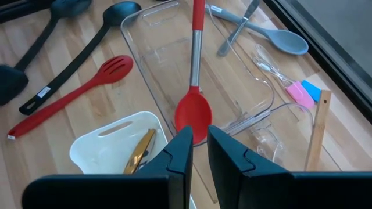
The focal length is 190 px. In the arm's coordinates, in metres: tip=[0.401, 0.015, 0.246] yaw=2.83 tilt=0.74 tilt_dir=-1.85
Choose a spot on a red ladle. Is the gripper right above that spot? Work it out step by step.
Red ladle: pixel (194, 87)
Spot straight below the gripper: (195, 164)
Offset right in the image ≈ 0.000 m
Offset up in the image ≈ 0.142 m
Image right, in the arm's axes = (cos(yaw), sin(yaw)) = (cos(2.83), sin(2.83)) = (-0.952, 0.307)
Image up, in the arm's axes = (-sin(yaw), cos(yaw)) = (-0.307, -0.952)
Move = offset right × image right + offset up × image up = 0.000 × (-0.952, 0.307) + 0.142 × (-0.307, -0.952) = (-0.044, -0.135) m
Target = tip + move = (0.401, 0.015) + (-0.044, -0.135) = (0.357, -0.120) m
Distance to move = √((-0.044)² + (-0.135)²) = 0.142 m
Lined up (within 0.02 m)? 0.142 ≥ 0.02, so no
